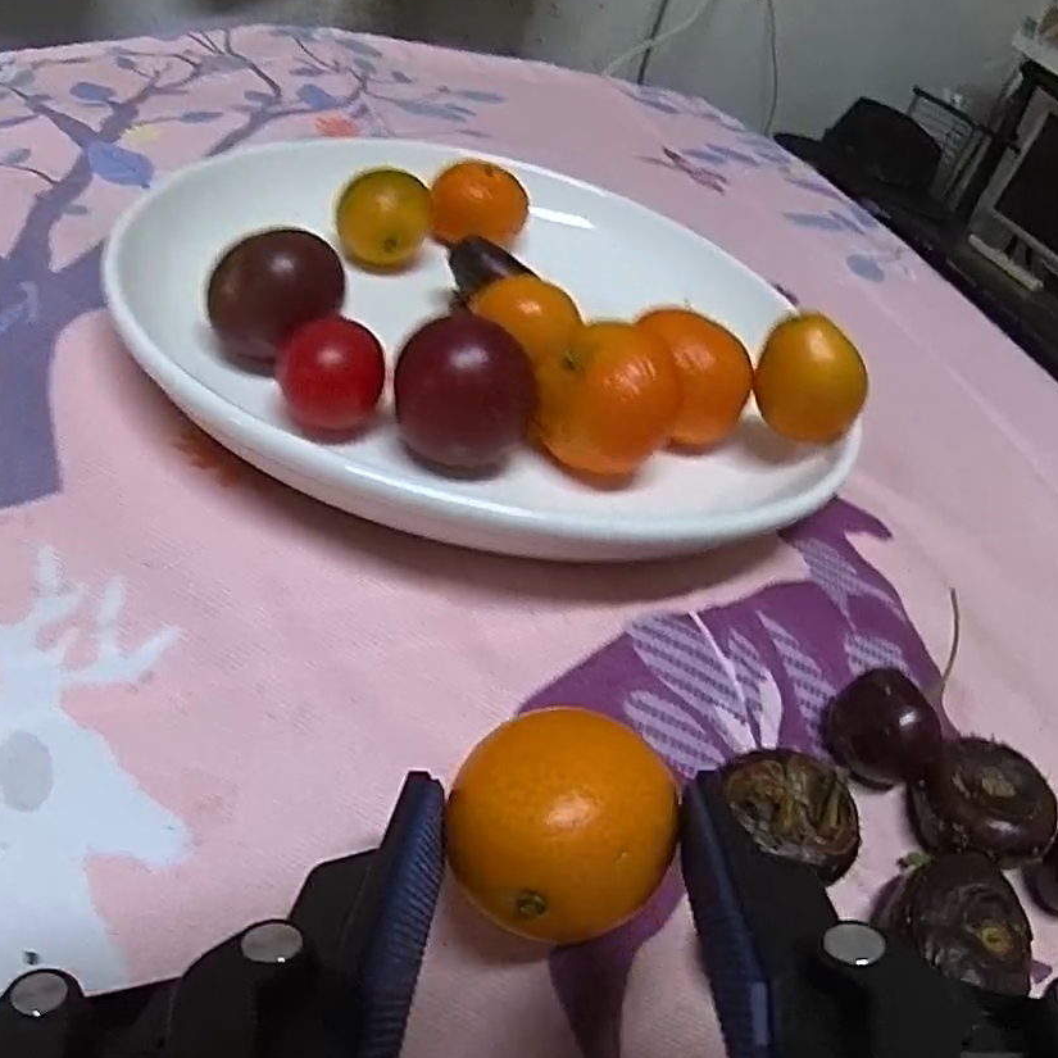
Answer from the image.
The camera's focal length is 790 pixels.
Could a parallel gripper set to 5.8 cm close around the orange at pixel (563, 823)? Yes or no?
yes

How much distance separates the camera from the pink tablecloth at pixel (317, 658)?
I'd estimate 16.4 cm.

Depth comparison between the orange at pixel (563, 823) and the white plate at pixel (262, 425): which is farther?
Looks like the white plate.

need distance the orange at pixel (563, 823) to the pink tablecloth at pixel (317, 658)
Straight line: 7.8 cm.

